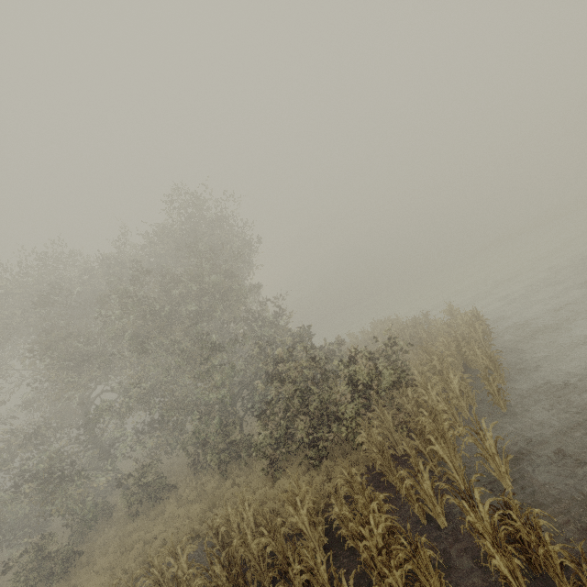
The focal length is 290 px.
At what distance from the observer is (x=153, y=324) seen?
50.0 feet

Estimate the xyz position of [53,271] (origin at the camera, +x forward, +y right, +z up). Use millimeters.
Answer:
(18922, -15463, 1390)

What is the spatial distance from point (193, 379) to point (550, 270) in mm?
26385

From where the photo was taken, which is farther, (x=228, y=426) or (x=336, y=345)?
(x=336, y=345)

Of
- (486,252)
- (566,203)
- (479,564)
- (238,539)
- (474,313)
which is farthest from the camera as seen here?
(566,203)

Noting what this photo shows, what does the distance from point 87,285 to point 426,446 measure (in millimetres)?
22628

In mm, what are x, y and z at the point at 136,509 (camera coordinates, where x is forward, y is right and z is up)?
(15047, -8064, -11074)

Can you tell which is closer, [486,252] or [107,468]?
[107,468]

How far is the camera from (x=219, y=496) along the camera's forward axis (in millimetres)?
12422

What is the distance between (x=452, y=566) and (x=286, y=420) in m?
7.87

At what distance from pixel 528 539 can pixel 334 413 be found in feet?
22.9

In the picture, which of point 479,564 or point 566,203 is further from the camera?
point 566,203

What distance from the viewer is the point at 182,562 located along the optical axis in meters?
8.20

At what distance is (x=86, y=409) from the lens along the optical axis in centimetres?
1970

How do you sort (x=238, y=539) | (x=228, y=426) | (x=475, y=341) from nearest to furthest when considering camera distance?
(x=238, y=539)
(x=475, y=341)
(x=228, y=426)

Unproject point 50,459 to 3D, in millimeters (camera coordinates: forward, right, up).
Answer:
(14305, -11824, -8113)

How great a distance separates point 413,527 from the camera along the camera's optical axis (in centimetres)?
716

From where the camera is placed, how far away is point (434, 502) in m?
6.81

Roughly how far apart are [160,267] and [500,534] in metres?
19.2

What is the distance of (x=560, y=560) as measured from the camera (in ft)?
14.1
